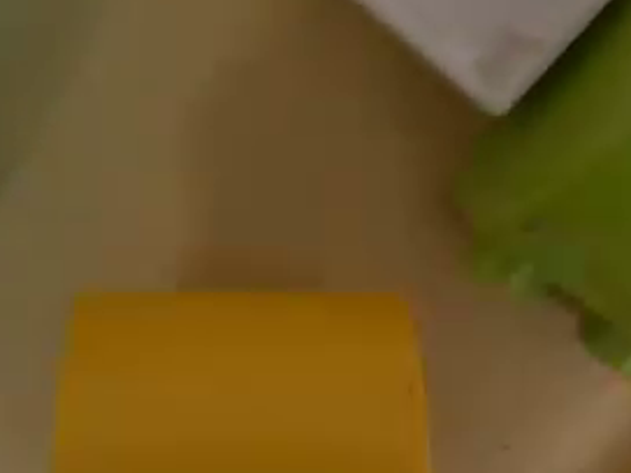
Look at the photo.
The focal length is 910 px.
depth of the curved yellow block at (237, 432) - 3.0 inches
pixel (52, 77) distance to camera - 3.9 inches
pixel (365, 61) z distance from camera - 3.9 inches
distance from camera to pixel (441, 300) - 4.2 inches
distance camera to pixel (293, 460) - 3.0 inches
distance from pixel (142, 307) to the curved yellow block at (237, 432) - 0.7 inches
